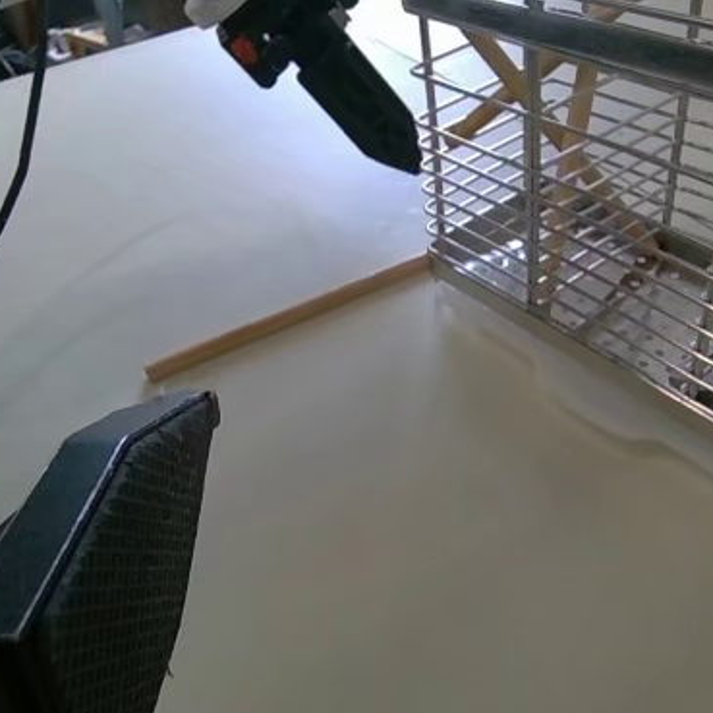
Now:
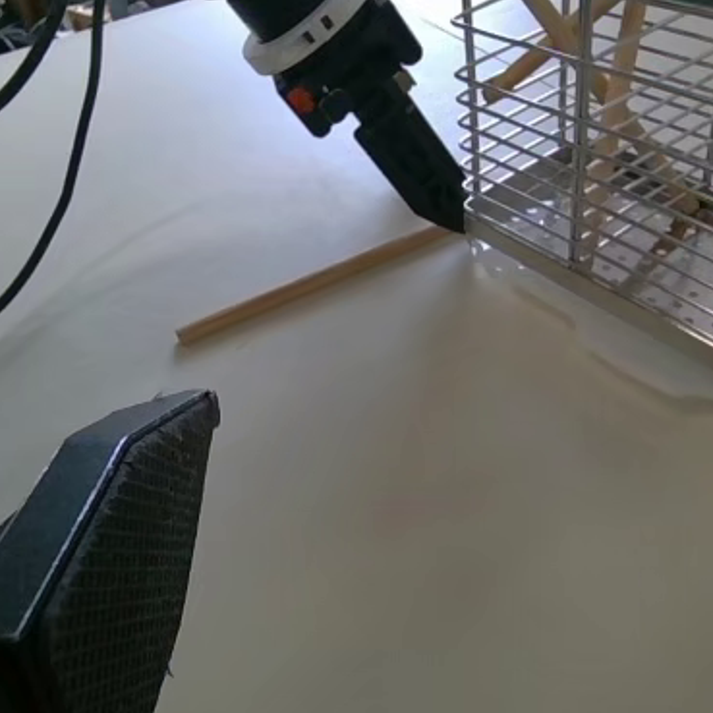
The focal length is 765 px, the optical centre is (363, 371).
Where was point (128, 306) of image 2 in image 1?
[99, 341]
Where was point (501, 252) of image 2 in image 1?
[465, 294]
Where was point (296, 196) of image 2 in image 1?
[270, 232]
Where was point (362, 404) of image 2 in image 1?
[322, 444]
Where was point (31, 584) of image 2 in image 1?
on the gripper
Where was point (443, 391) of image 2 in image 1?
[402, 431]
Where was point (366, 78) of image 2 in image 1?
moved
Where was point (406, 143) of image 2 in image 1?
moved
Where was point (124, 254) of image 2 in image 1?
[98, 288]
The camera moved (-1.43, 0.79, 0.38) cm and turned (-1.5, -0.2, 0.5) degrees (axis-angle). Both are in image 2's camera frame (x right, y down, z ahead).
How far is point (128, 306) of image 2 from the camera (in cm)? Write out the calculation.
In image 1: (99, 341)
Lens distortion: small
Without the rotation = (99, 341) rotated by (1.5, 0.2, -0.5) degrees = (101, 323)
Shift in x = 101 - 128 = -27 px
Pixels from centre = 101 - 363 = -262 px
Depth = (focal length · move right - pixels from centre · move ahead) / shift = (765 · (-1.43) - (-262) · 0.38) / (-27) = (-1093.95 - (-99.56)) / (-27) = -994.39 / (-27) = 36.8 cm
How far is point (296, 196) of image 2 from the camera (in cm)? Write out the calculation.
In image 1: (270, 232)
Lens distortion: small
Without the rotation = (270, 232) rotated by (1.5, 0.2, -0.5) degrees = (271, 212)
Shift in x = 271 - 296 = -25 px
Pixels from centre = 271 - 363 = -92 px
Depth = (focal length · move right - pixels from centre · move ahead) / shift = (765 · (-1.43) - (-92) · 0.38) / (-25) = (-1093.95 - (-34.96)) / (-25) = -1058.99 / (-25) = 42.4 cm
